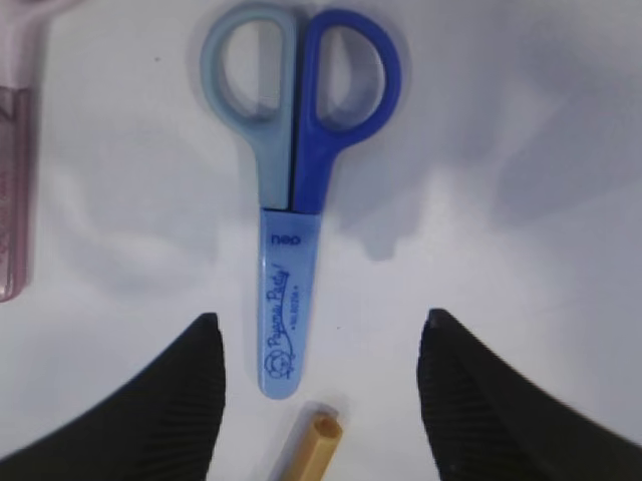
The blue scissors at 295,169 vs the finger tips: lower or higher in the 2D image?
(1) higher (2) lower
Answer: 1
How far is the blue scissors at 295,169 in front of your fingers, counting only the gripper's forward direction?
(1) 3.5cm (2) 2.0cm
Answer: 1
